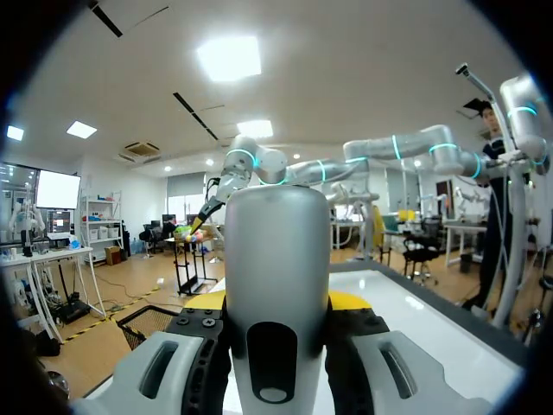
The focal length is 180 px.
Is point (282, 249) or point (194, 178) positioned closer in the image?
point (282, 249)

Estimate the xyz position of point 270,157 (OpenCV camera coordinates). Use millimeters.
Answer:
(-32, -182, 575)

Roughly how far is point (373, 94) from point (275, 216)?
9.451 ft

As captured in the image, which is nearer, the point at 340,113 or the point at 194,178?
the point at 340,113

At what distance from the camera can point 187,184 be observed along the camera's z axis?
4.95 metres

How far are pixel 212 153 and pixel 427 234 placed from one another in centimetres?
451.2

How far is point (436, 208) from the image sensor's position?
3.89 metres

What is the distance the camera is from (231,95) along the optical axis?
2.06 meters

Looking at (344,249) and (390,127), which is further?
(344,249)

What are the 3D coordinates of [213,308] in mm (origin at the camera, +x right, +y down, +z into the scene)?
(-33, 46, 76)

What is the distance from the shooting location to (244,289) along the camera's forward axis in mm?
72

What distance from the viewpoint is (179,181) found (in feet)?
16.24

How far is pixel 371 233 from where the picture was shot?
7.012 feet

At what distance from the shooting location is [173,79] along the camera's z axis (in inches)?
56.07

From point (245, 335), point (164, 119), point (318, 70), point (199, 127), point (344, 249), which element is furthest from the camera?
point (344, 249)

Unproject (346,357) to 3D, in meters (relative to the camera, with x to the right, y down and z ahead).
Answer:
(0.025, 0.054, 0.050)

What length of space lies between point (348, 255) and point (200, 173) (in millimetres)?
4568

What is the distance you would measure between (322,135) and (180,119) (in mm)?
2804

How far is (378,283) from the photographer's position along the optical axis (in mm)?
506

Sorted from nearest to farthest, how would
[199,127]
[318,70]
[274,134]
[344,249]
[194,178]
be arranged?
[318,70] → [199,127] → [274,134] → [344,249] → [194,178]

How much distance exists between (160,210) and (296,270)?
248.87 inches

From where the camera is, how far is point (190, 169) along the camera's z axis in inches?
189.41

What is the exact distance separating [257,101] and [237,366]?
9.288 feet
